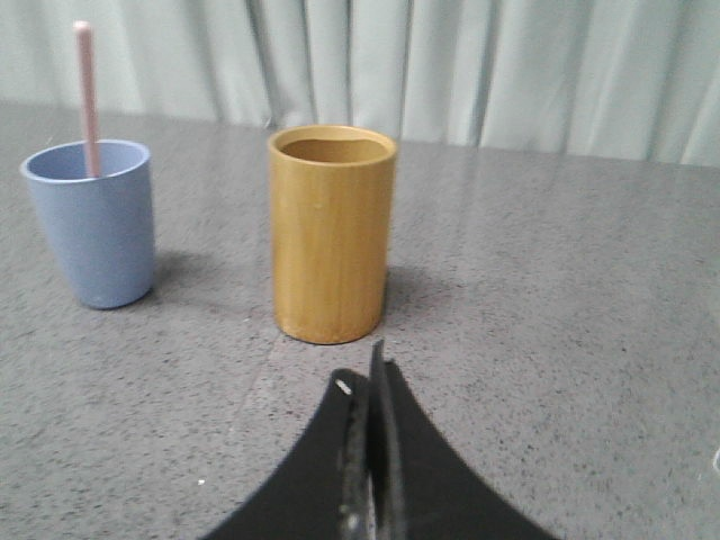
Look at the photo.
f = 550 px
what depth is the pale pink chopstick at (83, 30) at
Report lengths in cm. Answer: ~26.8 cm
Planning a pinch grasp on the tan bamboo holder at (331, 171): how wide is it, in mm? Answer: ~76 mm
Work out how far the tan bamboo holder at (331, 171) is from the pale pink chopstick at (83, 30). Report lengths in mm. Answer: ~139 mm
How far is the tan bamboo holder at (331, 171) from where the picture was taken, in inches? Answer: ~12.5 in
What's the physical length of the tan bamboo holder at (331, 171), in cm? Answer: ~14.9 cm
